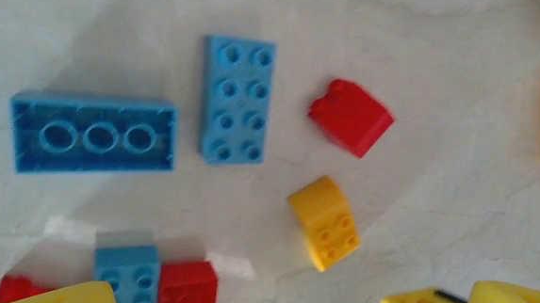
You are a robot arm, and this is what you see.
**Question:** Would panning the wrist camera slightly left bring the smooth red block at (353,119) nearer the image centre? Answer in JSON.
**Answer:** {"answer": "no"}

**Question:** If a caption for this image read 'the studs-up blue brick at (238,68) is on the left, the smooth red block at (353,119) is on the right', would the caption contain an error? Answer in JSON.
**Answer:** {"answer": "no"}

